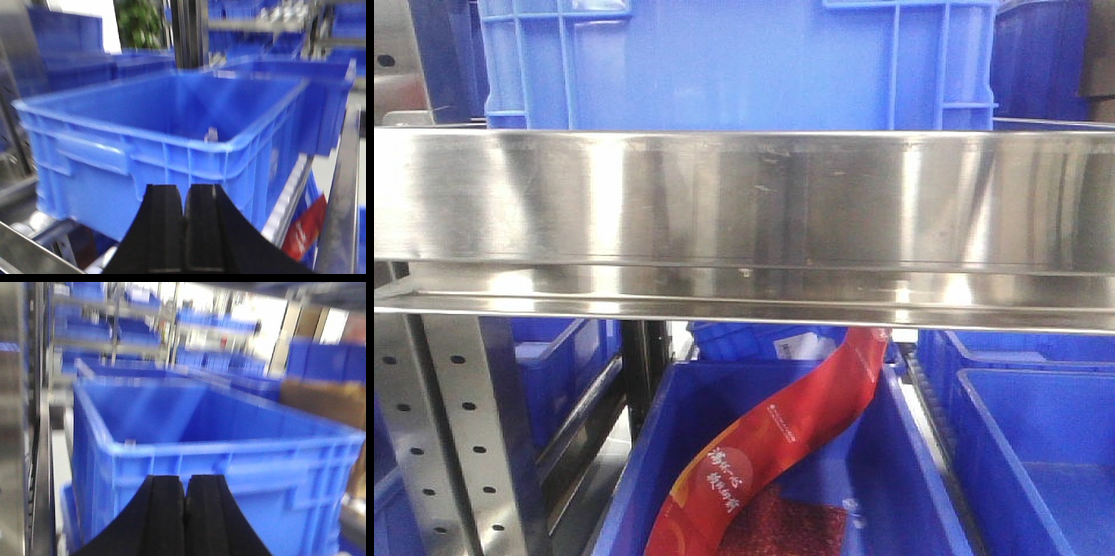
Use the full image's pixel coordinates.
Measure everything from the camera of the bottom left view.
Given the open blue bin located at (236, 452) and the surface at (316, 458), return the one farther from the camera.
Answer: the surface at (316, 458)
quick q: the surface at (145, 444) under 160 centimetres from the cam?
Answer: yes
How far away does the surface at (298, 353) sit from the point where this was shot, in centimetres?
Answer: 129.3 centimetres
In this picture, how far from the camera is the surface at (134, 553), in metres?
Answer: 0.074 metres
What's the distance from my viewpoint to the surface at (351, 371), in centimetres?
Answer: 109.1 centimetres
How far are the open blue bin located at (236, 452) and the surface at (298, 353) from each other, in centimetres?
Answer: 111.1 centimetres
